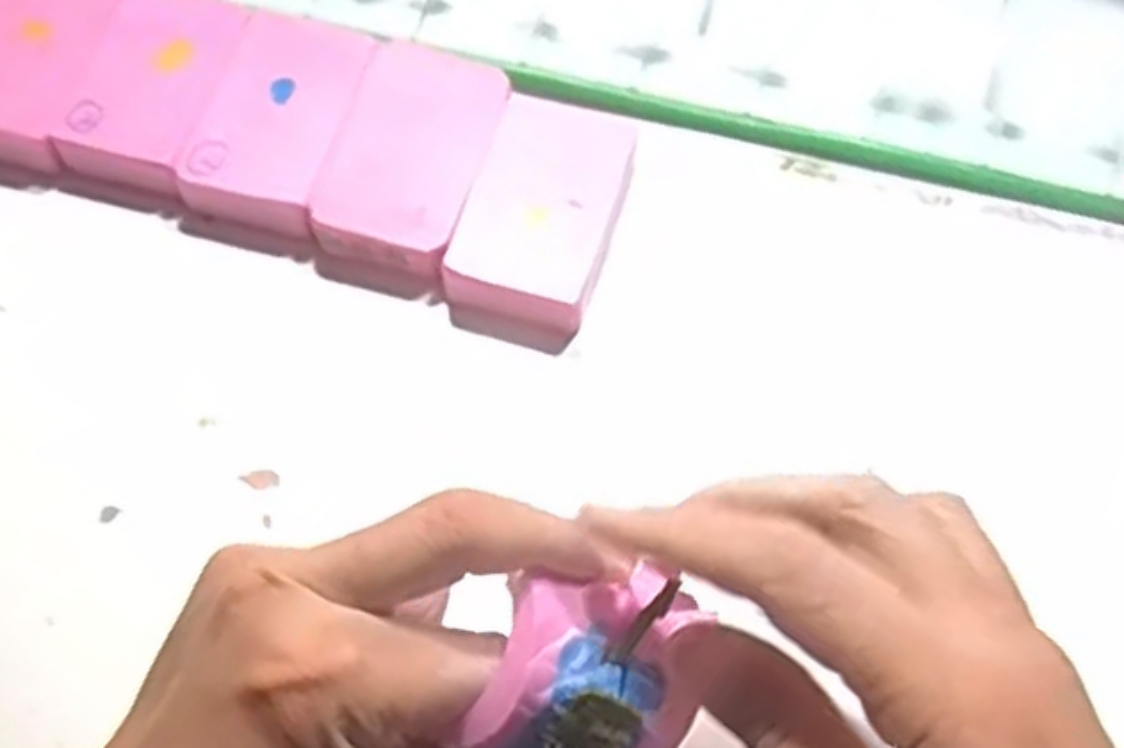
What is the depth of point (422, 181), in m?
0.366
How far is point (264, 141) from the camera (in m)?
0.383
